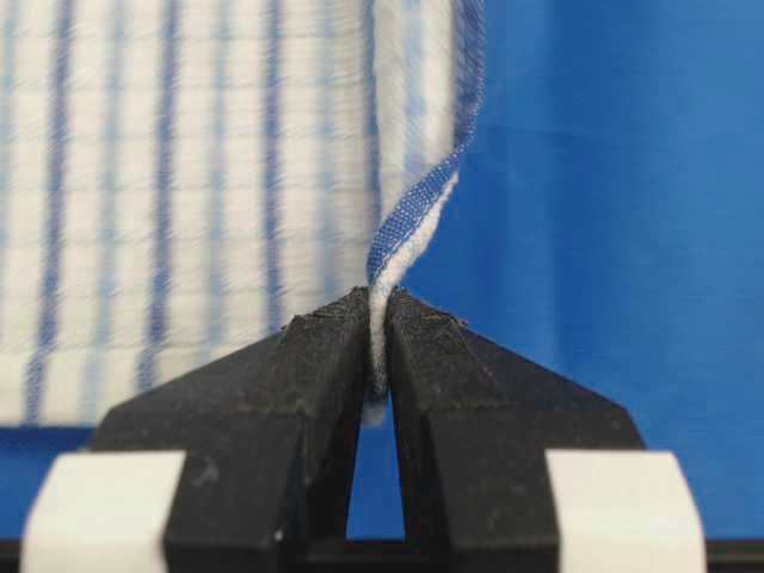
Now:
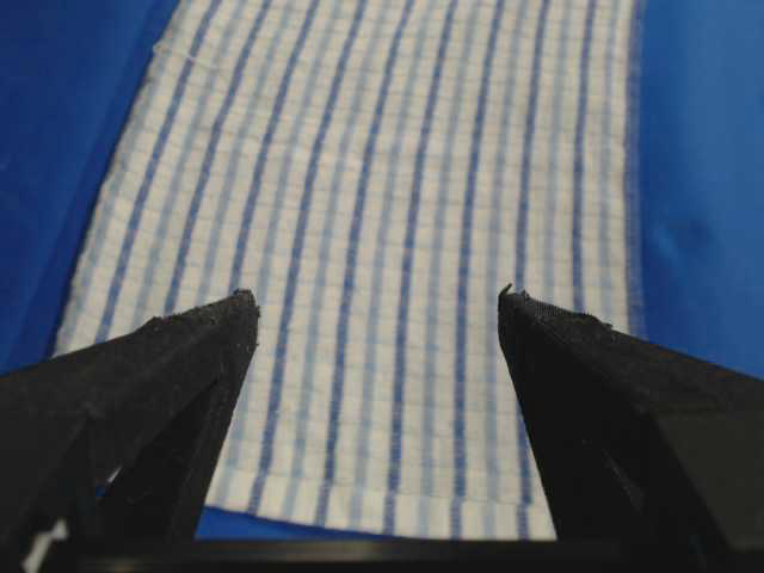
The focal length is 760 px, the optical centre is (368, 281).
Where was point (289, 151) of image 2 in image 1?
out of view
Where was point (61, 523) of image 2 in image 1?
on the gripper
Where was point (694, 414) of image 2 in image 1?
on the gripper
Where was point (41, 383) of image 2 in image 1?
on the gripper
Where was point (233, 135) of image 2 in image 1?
out of view
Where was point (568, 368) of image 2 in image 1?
on the gripper
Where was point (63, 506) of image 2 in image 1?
on the gripper
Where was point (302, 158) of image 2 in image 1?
out of view
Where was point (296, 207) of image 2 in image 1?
out of view
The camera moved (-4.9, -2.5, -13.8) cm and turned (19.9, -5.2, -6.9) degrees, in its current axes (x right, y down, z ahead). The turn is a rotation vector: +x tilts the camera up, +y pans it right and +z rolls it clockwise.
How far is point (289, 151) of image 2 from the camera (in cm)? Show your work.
In image 1: out of view, so can't triangulate
Depth by eye ≈ 40.2 cm
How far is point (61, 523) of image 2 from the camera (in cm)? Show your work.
In image 1: it moves with the camera, so can't triangulate
Depth by eye ≈ 8.9 cm
